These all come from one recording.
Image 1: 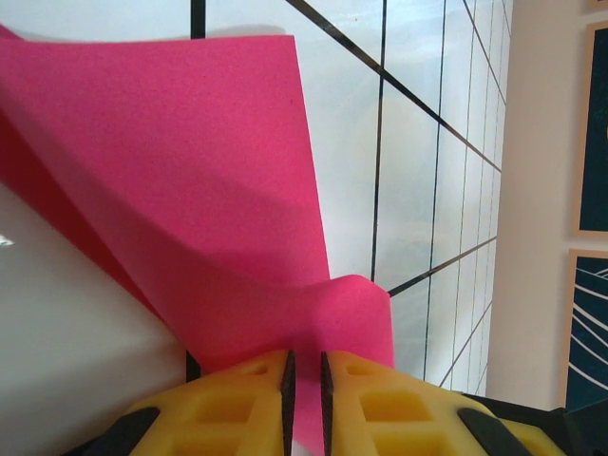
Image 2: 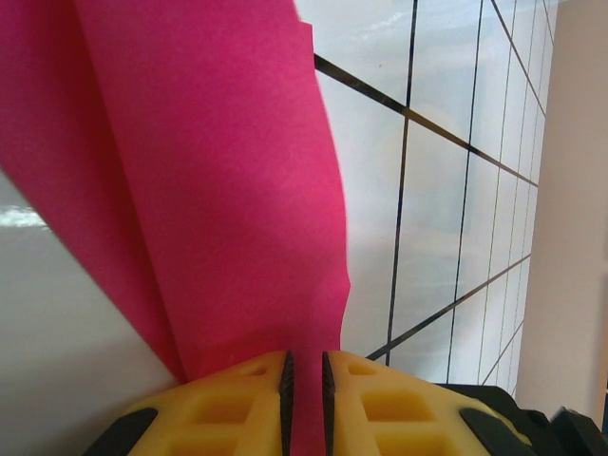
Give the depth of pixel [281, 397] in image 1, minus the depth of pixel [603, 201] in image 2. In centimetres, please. -47.9
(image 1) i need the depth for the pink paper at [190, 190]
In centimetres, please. 7.5
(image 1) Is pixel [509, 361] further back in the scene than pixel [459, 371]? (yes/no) Yes.
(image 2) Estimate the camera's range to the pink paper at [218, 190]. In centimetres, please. 7.8
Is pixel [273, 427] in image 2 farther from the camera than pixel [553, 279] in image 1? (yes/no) No.
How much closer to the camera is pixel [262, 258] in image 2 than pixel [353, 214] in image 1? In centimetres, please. 5.6
